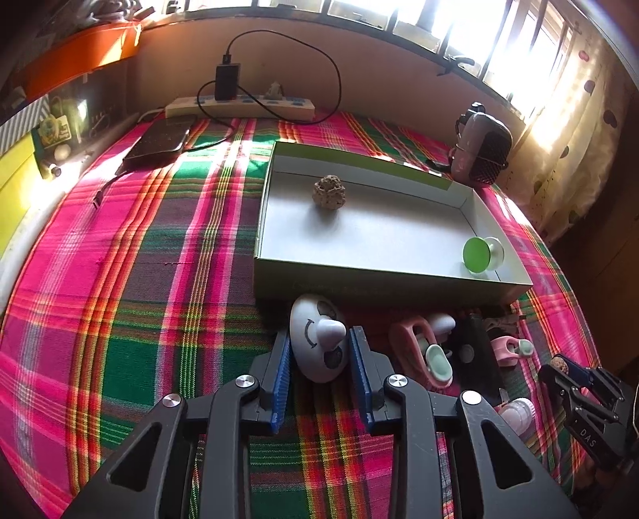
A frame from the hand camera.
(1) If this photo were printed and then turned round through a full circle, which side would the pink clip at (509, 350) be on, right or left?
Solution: right
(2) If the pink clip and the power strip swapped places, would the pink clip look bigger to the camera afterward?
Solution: no
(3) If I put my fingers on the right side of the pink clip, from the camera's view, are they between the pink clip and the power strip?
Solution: no
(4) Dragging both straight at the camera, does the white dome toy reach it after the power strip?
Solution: no
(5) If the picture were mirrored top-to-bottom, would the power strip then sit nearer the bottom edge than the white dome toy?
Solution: yes
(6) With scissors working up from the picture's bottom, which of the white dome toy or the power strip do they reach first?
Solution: the white dome toy
